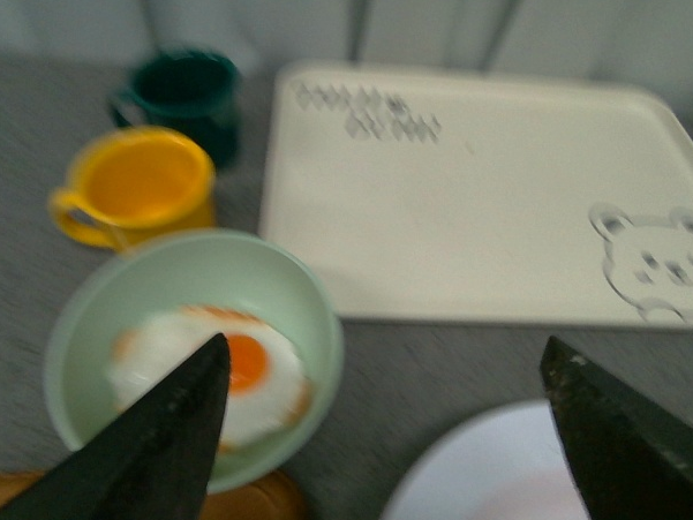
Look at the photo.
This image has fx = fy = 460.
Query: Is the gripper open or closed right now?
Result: The gripper is open.
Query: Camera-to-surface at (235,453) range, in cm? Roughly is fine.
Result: About 22 cm.
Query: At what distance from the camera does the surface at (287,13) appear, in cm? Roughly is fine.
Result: About 41 cm.
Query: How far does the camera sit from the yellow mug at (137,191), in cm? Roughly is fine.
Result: About 29 cm.
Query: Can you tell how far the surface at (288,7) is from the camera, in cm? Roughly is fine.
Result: About 40 cm.
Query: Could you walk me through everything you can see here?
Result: A pale green bowl with a fried egg in it sits on a dark grey surface, next to a yellow mug and a dark green mug. Beside them is a cream tray with a bear drawing and some dark lettering, and part of a white round dish shows at the bottom. Two dark gripper fingers reach in from the lower corners, and something brown peeks out beneath the bowl.
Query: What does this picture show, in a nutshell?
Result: It shows a robot gripper's view of a tabletop with a fried egg in a green bowl, two mugs, a cream tray with a bear on it and part of a white dish.
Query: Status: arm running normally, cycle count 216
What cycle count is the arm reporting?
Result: 216 cycles
